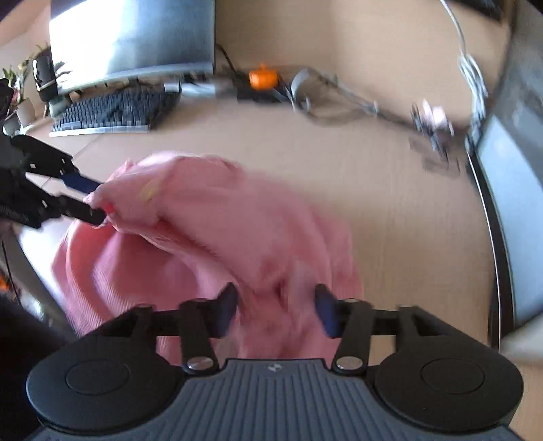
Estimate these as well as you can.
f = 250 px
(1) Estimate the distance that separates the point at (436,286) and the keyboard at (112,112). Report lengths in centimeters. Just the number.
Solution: 66
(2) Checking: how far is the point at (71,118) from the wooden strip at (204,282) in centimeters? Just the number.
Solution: Not in this picture
